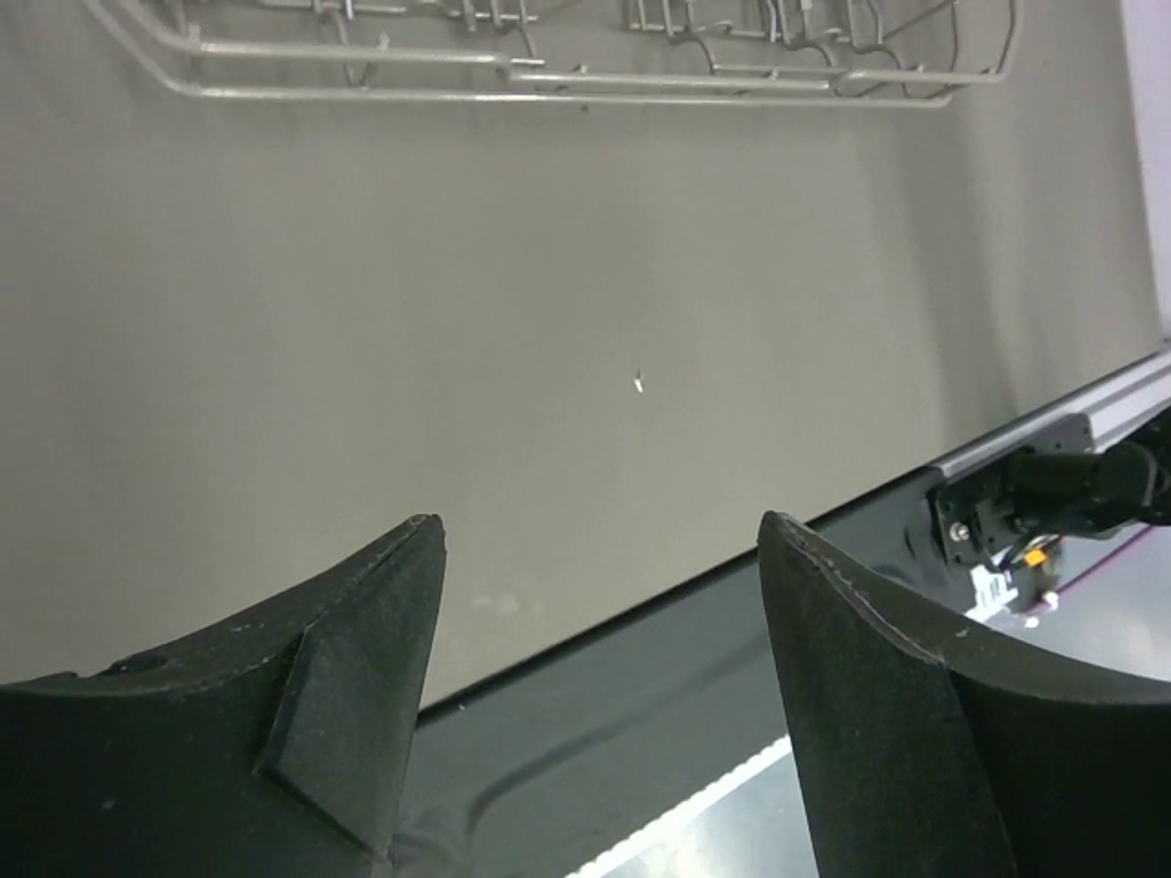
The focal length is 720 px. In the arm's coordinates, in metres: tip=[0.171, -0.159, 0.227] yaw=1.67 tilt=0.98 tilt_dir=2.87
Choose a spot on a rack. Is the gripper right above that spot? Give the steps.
Rack: pixel (725, 53)
Going straight down, the gripper lands at: (389, 487)
Gap right in the picture ≈ 0.189 m
Gap up in the picture ≈ 0.249 m
Picture right, in the arm's axes = (cos(yaw), sin(yaw)) = (cos(1.67), sin(1.67)) = (-0.099, 0.995)
Picture up, in the arm's axes = (-sin(yaw), cos(yaw)) = (-0.995, -0.099)
Move = gap right × picture right + gap up × picture up = 0.189 × (-0.099, 0.995) + 0.249 × (-0.995, -0.099) = (-0.266, 0.163) m
New position = tip + move = (0.171, -0.159) + (-0.266, 0.163) = (-0.095, 0.004) m
Distance to move = √((-0.266)² + 0.163²) = 0.312 m
Lined up (within 0.02 m)? 0.312 ≥ 0.02, so no
